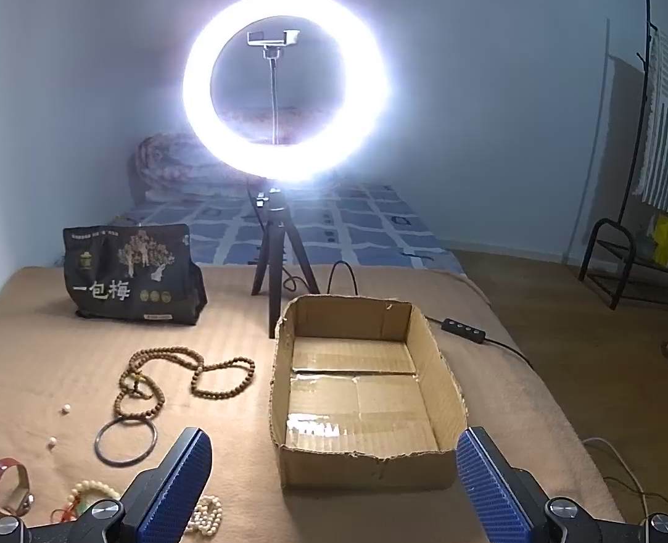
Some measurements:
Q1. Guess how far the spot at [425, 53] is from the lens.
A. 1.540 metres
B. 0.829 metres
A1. A.

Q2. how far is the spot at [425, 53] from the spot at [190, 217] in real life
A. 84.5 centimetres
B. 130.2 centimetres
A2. B.

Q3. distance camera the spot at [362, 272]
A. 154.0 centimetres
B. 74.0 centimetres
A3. B.

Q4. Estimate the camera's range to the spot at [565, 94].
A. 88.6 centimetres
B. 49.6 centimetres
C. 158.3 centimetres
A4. C.

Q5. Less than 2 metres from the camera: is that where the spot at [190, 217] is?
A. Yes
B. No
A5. A.

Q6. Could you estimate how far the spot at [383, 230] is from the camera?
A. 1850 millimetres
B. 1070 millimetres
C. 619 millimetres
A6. B.

